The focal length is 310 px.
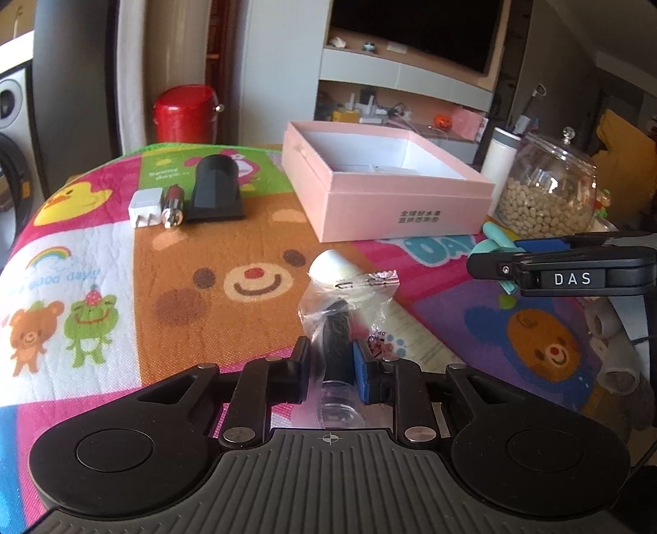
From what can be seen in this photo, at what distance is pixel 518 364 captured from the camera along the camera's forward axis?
195 mm

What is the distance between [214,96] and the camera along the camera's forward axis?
100.9 centimetres

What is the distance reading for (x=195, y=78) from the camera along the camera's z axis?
114.9 centimetres

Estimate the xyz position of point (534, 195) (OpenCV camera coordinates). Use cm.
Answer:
(47.6, -17.4, 57.9)

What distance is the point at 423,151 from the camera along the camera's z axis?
1.384 feet

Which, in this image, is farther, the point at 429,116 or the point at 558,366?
the point at 429,116

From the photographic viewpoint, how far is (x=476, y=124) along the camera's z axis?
2324mm

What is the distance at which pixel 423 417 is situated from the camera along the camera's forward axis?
66 mm

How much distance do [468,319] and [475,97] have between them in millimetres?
2723

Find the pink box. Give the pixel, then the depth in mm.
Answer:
(386,193), 269 mm

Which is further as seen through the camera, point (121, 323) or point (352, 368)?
point (121, 323)

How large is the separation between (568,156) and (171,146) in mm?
830

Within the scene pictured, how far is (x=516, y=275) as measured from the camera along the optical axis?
6.12 inches

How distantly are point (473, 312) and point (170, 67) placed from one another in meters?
1.497

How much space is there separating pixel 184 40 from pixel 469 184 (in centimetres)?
141.8

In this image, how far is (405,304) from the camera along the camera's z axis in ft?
0.778

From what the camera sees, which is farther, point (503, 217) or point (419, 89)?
point (419, 89)

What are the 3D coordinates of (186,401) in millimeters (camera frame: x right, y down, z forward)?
(-37, 34, 69)
